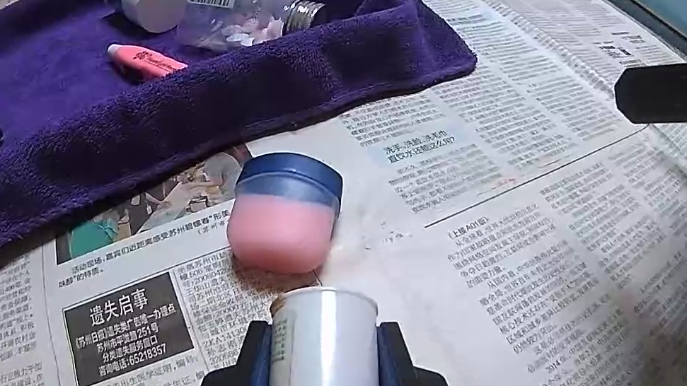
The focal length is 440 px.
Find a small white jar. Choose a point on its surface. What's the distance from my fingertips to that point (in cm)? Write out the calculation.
Where the fingertips would meet: at (321, 339), depth: about 13.1 cm
Small white jar: at (325, 356), depth: about 10.0 cm
Forward = object depth - fingertip depth = 10.0 - 13.1 = -3.1 cm
Right of the fingertips: about 0.1 cm
Down from the fingertips: about -0.4 cm
Total distance = sqrt(forward^2 + right^2 + down^2) = sqrt((-3.1)^2 + 0.1^2 + (-0.4)^2) = 3.1 cm
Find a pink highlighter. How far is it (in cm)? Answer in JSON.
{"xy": [146, 63], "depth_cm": 19.7}
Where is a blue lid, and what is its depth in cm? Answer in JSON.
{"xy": [291, 175], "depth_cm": 14.2}
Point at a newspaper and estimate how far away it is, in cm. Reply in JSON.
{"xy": [578, 229], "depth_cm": 15.8}
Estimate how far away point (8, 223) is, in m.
0.136
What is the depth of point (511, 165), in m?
0.179
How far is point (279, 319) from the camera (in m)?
0.109
